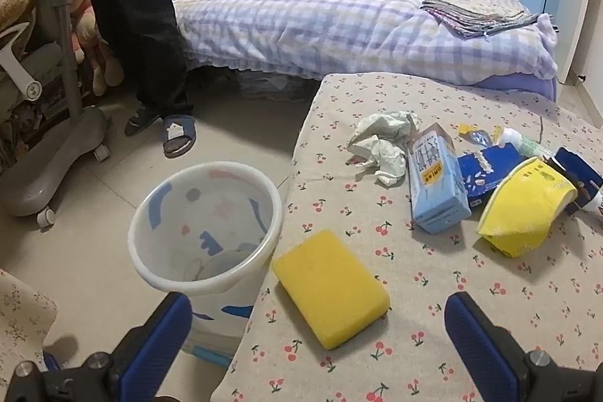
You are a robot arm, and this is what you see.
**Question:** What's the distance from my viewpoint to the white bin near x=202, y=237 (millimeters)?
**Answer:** 447 mm

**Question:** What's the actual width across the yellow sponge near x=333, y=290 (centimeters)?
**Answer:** 5.8 cm

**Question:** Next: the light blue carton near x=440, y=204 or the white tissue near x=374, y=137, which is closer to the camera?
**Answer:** The light blue carton

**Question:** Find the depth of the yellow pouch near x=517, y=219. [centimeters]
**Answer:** 23.6 cm

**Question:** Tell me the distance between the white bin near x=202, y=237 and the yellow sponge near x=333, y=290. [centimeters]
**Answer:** 30.0 cm

